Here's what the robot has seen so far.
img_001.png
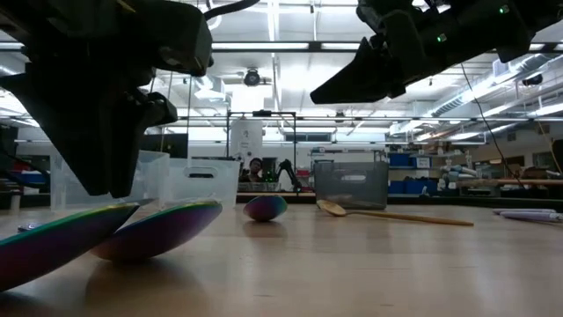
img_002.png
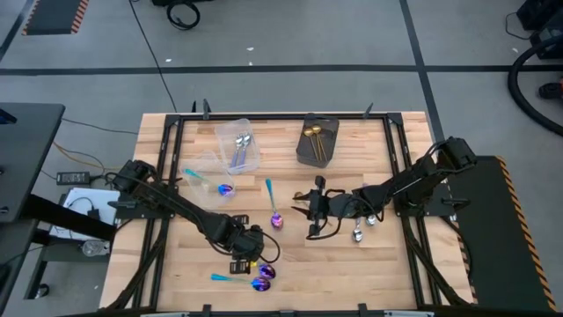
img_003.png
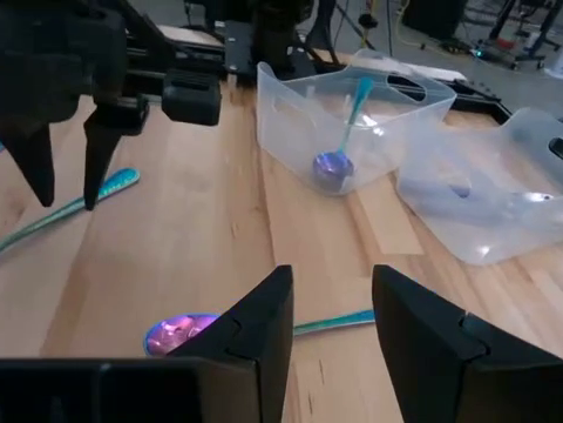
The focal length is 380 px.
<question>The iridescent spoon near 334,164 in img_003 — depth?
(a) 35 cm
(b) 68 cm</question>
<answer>a</answer>
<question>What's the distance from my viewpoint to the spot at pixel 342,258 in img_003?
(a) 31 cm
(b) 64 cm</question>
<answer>a</answer>
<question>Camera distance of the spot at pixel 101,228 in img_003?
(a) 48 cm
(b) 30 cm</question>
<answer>b</answer>
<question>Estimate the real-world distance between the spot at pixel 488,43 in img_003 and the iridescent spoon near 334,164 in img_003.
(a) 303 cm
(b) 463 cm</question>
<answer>b</answer>
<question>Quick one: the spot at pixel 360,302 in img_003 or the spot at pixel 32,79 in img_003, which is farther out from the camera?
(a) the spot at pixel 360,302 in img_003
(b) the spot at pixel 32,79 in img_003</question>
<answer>a</answer>
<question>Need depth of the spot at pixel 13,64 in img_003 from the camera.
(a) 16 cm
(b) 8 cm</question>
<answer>a</answer>
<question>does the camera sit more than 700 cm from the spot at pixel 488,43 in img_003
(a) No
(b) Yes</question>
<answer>a</answer>
